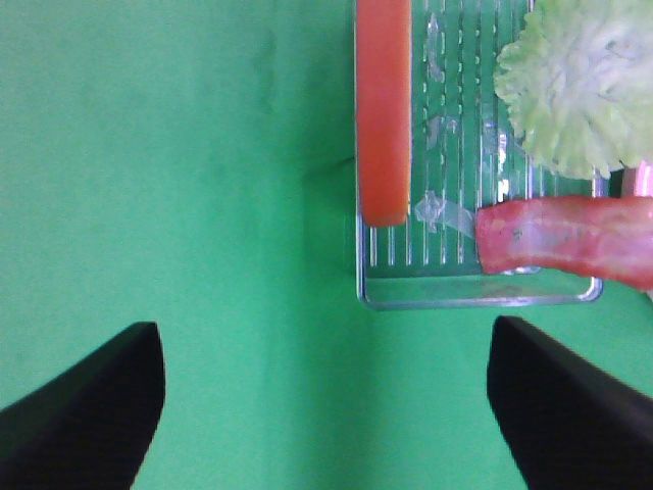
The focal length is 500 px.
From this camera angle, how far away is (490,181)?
31.5 cm

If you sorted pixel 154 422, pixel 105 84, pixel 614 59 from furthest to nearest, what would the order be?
pixel 105 84, pixel 614 59, pixel 154 422

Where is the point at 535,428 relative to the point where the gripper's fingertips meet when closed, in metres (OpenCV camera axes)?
(0.041, 0.009, -0.021)

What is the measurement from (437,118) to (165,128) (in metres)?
0.162

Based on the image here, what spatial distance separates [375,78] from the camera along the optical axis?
174 mm

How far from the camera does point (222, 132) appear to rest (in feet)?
0.974

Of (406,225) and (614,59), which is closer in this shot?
(614,59)

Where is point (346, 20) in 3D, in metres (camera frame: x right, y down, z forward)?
(0.013, -0.120, 0.301)

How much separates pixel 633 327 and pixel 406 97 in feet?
0.850

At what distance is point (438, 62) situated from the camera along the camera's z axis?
12.12 inches

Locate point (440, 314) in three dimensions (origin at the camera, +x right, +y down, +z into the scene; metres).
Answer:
(0.073, 0.058, 0.319)

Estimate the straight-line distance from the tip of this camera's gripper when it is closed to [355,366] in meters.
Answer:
0.204

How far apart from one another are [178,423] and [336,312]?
4.55 inches

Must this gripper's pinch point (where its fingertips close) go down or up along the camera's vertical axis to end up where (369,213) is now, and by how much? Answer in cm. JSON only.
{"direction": "up", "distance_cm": 3.5}

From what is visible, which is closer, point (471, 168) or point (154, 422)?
point (154, 422)

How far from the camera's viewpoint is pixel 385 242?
31.1 centimetres

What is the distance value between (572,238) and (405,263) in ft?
0.311

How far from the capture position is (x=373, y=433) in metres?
0.320

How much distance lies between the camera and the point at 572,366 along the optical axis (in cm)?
9.3

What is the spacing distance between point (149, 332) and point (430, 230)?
0.750ft

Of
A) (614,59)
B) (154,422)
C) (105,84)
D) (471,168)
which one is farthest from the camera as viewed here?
(471,168)

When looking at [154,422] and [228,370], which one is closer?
[154,422]

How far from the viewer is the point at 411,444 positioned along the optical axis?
1.060 feet

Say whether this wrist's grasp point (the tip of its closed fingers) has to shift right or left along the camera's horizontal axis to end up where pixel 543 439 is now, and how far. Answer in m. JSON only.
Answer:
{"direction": "right", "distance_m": 0.042}

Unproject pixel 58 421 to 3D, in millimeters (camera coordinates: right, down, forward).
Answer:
(-40, 30, 77)

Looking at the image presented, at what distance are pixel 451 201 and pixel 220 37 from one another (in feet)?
0.555

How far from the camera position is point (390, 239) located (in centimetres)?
31.1
